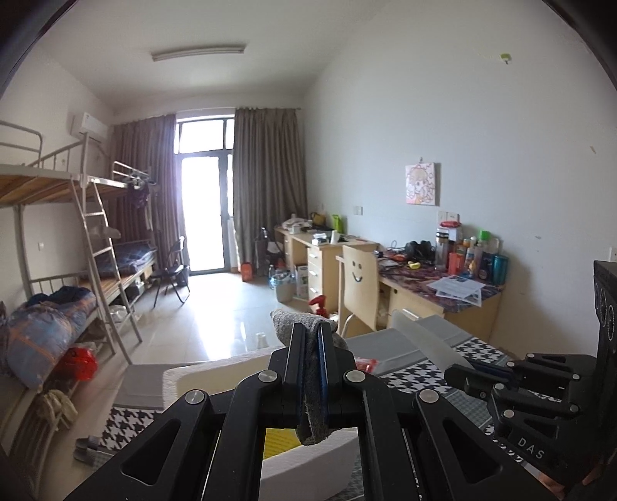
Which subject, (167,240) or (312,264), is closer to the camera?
(312,264)

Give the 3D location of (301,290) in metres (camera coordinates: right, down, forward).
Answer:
(-0.097, 0.256, 2.707)

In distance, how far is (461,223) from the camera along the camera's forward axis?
1.21 meters

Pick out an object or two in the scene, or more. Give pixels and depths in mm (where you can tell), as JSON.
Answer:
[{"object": "foam box", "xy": [216, 376], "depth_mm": 258}, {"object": "window", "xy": [204, 216]}]

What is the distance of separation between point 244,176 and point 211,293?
185.6cm

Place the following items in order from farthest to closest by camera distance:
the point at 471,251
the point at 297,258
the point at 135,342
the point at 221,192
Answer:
the point at 221,192, the point at 297,258, the point at 135,342, the point at 471,251

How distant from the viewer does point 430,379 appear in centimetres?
42.7

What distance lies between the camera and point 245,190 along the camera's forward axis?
3.48 meters

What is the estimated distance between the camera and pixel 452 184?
1.22 m

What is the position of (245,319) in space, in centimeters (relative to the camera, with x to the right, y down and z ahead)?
(-64.6, 51.6, 229.1)

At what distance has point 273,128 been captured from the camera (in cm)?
337.0

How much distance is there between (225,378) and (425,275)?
111.6cm

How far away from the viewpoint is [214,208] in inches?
138.64

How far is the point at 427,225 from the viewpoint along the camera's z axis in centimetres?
149.2

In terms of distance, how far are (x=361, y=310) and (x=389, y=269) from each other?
0.969ft

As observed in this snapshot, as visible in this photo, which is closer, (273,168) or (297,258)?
(297,258)

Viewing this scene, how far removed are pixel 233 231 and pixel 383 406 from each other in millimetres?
3895

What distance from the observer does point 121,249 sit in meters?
2.64
